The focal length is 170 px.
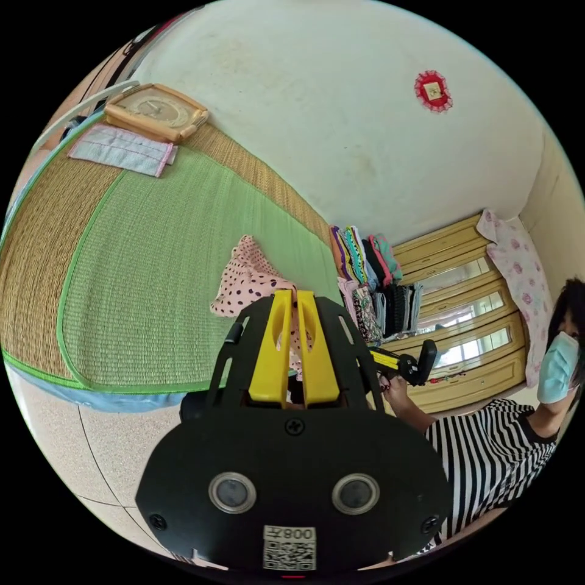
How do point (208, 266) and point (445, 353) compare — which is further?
point (445, 353)

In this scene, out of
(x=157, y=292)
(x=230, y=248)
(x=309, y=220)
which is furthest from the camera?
(x=309, y=220)

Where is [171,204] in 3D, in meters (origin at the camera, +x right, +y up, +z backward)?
(-0.365, 0.272, -0.377)

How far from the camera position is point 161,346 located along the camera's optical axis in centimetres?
29.8

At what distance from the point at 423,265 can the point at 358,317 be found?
128.2cm

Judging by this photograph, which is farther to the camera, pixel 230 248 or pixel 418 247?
pixel 418 247

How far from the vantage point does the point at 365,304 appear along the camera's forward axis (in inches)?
45.67

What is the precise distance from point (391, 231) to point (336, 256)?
0.964 meters

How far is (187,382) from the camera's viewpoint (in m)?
0.317

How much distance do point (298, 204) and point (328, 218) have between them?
0.464 metres

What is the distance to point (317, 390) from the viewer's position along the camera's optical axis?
6.4 centimetres

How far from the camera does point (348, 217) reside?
4.735ft

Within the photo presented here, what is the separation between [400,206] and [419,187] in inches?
11.01

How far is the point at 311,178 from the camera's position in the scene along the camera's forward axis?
101.5 cm

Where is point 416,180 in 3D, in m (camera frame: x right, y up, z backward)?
(0.982, 0.952, -0.989)

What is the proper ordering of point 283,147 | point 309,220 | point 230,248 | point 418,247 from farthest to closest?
point 418,247 > point 309,220 > point 283,147 > point 230,248

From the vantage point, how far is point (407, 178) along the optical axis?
98.1 centimetres

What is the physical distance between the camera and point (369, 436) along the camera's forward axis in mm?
43

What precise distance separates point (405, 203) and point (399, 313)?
41.13 inches

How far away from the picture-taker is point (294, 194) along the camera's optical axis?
3.525ft

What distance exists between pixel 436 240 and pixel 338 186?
1502 millimetres

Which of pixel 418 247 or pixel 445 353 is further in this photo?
pixel 418 247

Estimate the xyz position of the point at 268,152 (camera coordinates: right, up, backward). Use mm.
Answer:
(-163, 857, -785)
